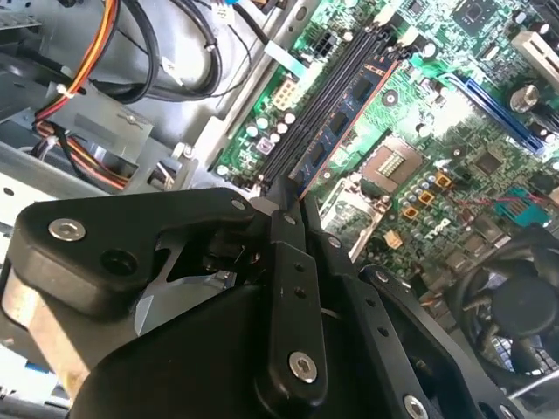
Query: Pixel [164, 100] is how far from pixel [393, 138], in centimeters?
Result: 17.5 cm
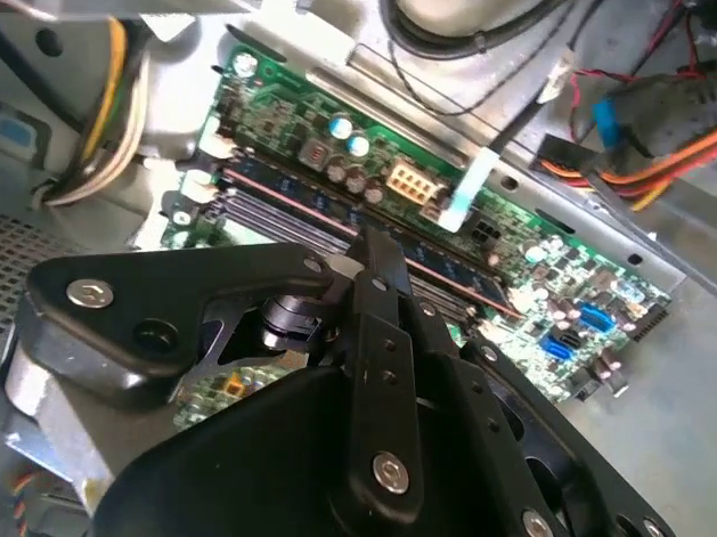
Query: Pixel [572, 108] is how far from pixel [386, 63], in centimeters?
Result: 8.3 cm
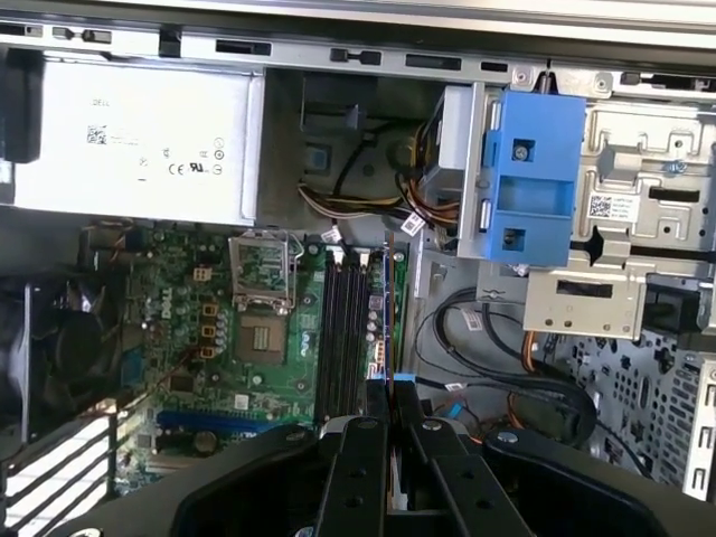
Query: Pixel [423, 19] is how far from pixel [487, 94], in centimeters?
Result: 4.7 cm
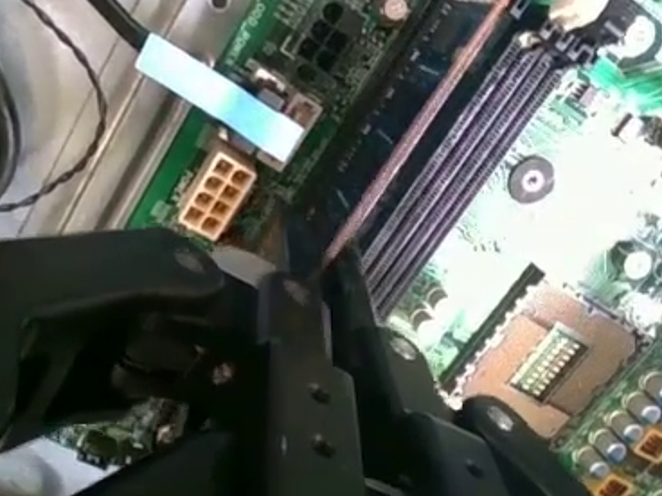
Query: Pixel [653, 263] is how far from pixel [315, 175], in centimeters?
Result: 9.7 cm
